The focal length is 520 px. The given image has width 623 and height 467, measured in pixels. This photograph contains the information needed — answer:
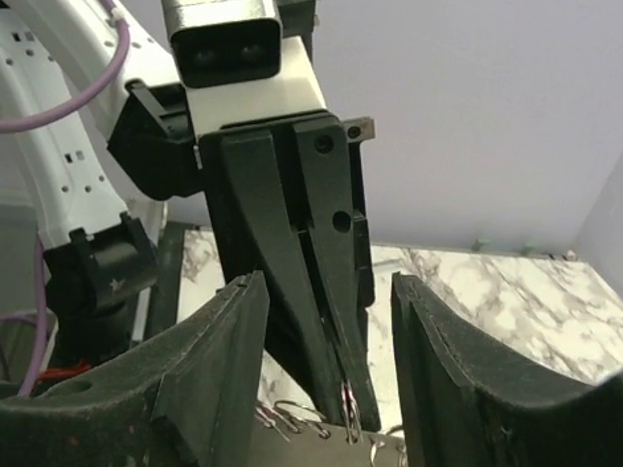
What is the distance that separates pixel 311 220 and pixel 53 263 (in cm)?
33.1

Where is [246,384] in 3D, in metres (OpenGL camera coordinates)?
(-0.016, -0.037, -0.131)

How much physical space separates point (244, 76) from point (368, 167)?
1.991ft

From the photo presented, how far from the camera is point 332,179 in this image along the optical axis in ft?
0.693

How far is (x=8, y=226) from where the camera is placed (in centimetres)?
67.8

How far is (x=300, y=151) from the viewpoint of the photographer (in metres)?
0.209

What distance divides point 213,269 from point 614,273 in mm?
680

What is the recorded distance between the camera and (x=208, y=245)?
73.6 centimetres

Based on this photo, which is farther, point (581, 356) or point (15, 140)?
point (581, 356)

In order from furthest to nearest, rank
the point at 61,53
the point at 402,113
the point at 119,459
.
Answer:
the point at 402,113, the point at 61,53, the point at 119,459

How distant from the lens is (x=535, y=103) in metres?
0.791

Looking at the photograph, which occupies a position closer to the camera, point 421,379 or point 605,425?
point 605,425

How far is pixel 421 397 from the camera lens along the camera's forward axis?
0.354 feet

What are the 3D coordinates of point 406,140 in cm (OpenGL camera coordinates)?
(14.8, 14.4, -79.3)

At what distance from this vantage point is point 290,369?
0.220 m

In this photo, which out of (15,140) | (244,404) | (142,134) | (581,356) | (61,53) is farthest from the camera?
(581,356)

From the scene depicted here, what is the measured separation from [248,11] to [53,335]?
0.467 meters

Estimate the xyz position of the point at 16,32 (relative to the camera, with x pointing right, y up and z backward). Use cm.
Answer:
(-23.5, 16.1, -42.4)

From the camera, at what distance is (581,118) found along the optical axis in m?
0.817

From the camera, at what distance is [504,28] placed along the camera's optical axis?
2.352 ft

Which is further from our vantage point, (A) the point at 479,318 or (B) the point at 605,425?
(A) the point at 479,318

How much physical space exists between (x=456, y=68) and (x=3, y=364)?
0.665 meters

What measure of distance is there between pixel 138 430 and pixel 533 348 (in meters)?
0.700
